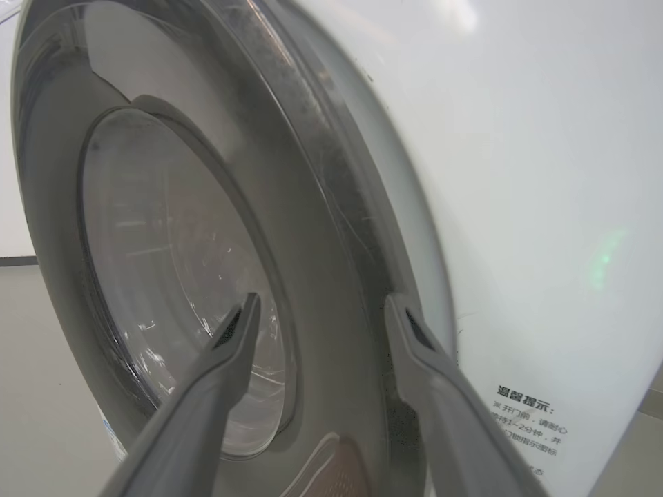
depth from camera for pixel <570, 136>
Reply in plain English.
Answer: The picture puts pixel <570, 136> at a depth of 0.103 metres.
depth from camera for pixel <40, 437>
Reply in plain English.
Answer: The picture puts pixel <40, 437> at a depth of 0.631 metres.
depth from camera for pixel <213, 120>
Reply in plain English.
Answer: The picture puts pixel <213, 120> at a depth of 0.123 metres.
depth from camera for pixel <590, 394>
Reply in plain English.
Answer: The picture puts pixel <590, 394> at a depth of 0.119 metres.
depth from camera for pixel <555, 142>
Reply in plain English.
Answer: The picture puts pixel <555, 142> at a depth of 0.106 metres.
